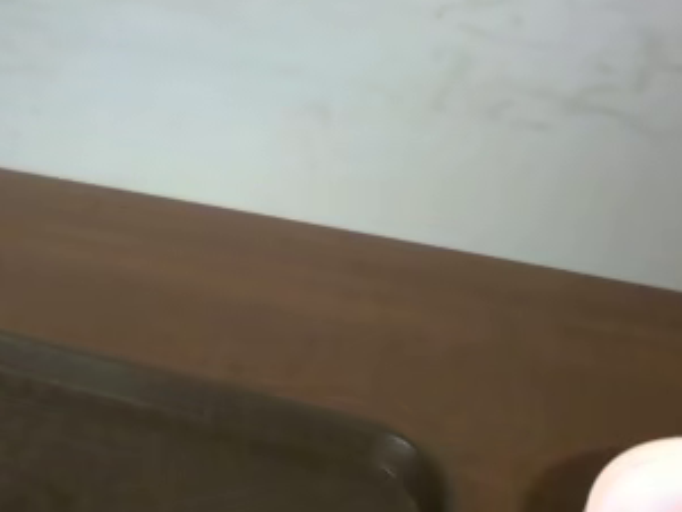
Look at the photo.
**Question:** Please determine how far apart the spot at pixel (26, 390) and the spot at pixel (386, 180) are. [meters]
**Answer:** 0.350 m

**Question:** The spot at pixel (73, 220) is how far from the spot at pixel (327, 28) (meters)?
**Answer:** 0.249 m

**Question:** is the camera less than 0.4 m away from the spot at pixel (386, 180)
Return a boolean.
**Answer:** false

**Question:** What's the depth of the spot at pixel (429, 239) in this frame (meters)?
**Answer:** 0.642 m

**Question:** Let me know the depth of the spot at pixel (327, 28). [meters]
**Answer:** 0.579 m

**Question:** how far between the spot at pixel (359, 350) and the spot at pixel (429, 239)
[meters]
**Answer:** 0.200 m

